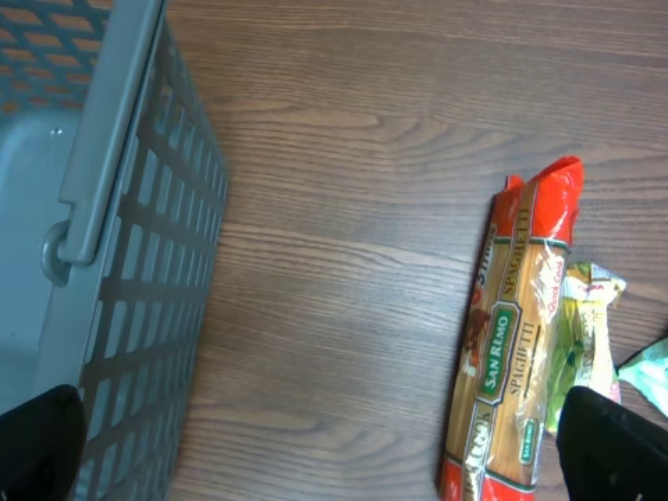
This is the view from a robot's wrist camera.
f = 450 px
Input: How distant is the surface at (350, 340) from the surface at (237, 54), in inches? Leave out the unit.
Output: 11.8
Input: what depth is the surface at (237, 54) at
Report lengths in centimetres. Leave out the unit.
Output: 44.7
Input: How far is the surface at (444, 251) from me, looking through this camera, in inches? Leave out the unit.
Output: 16.3
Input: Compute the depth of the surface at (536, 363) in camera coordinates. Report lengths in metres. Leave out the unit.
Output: 0.337
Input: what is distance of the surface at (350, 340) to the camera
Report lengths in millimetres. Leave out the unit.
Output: 407
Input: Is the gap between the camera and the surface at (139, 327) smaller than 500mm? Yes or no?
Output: Yes
